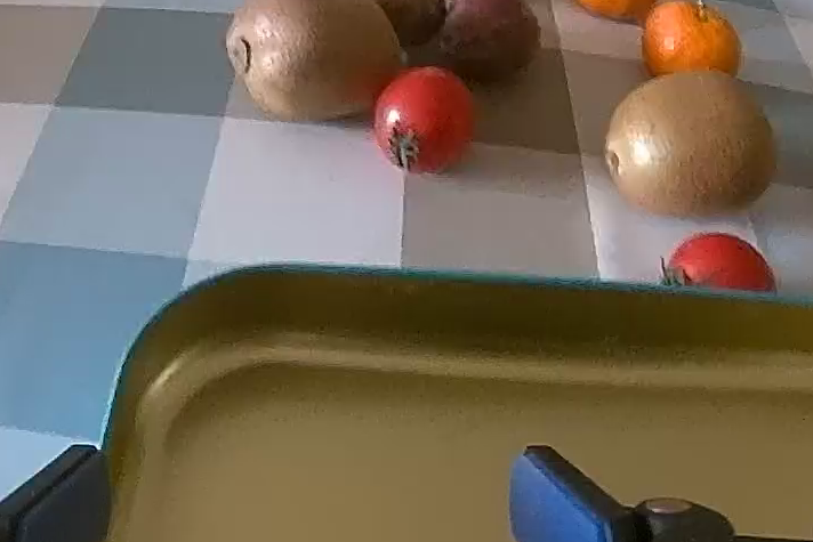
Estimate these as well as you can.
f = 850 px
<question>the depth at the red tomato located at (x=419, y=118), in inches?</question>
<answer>The depth is 10.4 inches.</answer>
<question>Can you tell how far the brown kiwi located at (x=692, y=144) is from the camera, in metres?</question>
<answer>It's about 0.249 metres away.</answer>
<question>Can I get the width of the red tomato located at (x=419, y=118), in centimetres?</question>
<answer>Looks like 3.3 centimetres.</answer>
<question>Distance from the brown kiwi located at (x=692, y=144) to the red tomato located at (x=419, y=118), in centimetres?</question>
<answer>It's about 8.8 centimetres.</answer>
